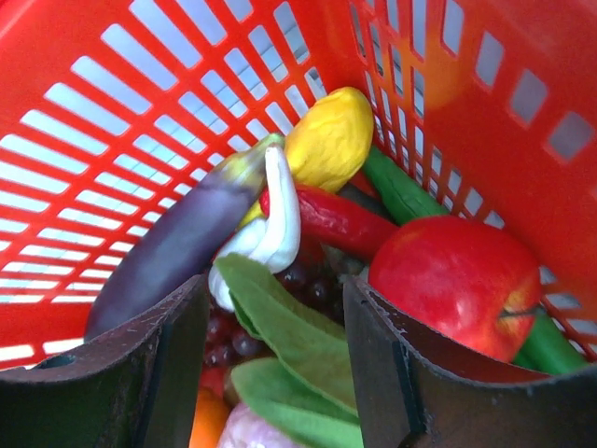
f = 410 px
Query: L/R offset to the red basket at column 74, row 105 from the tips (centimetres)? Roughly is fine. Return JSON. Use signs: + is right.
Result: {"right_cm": -9}
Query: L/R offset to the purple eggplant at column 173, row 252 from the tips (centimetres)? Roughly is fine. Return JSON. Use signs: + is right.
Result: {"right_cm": -7}
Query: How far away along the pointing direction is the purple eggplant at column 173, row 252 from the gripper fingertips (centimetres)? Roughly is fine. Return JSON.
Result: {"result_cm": 7}
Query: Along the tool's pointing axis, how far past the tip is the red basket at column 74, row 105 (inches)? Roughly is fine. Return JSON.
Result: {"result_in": 3}
